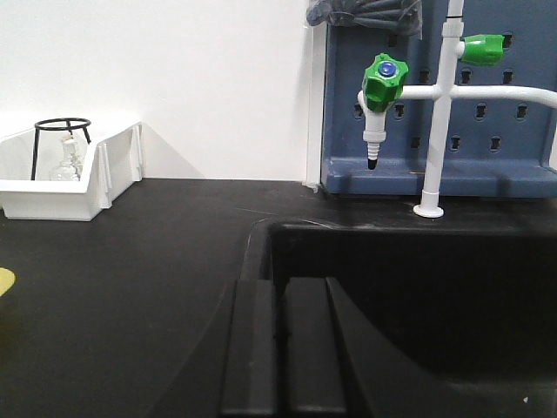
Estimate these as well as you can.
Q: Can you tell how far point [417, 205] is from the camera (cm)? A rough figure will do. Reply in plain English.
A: Point [417, 205] has a depth from the camera of 69cm.
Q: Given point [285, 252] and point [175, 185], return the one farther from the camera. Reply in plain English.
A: As for point [285, 252] and point [175, 185], the farther away is point [175, 185].
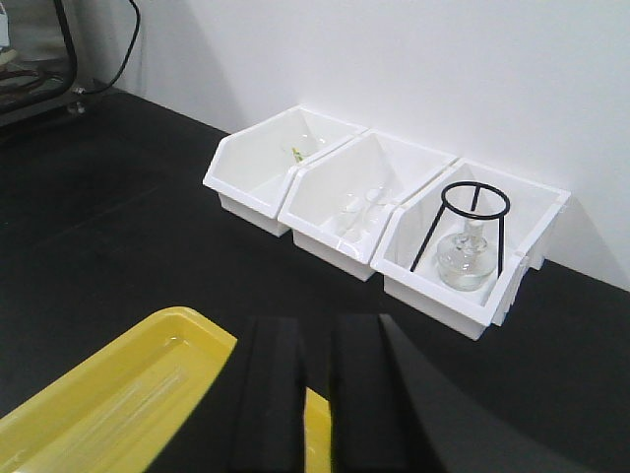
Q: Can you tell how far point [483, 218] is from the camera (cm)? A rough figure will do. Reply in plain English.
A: Point [483, 218] has a depth from the camera of 57cm.
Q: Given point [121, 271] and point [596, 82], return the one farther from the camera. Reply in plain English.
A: As for point [121, 271] and point [596, 82], the farther away is point [121, 271].
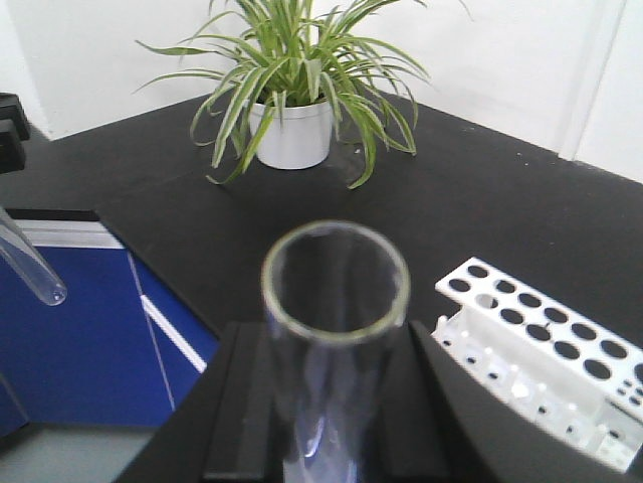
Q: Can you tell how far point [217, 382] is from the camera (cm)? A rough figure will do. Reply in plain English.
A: Point [217, 382] has a depth from the camera of 9cm.
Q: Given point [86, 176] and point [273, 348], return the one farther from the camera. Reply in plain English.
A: As for point [86, 176] and point [273, 348], the farther away is point [86, 176].
